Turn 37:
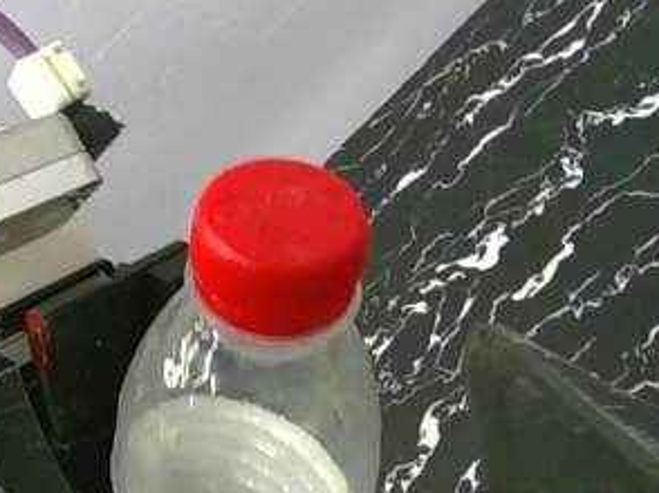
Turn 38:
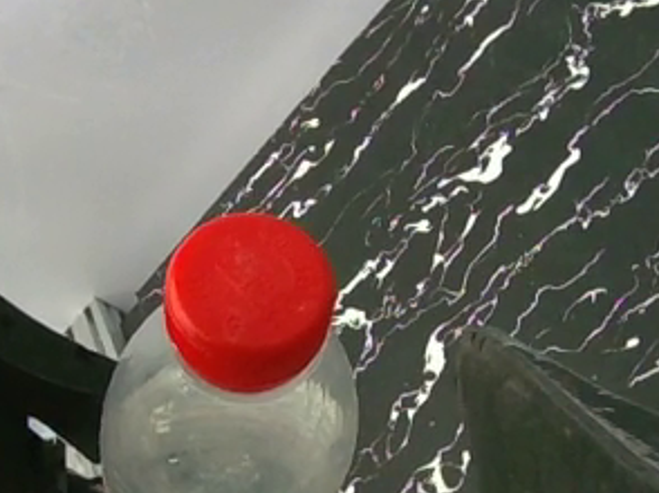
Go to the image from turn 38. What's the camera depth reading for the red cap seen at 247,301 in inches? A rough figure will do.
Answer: about 6 inches
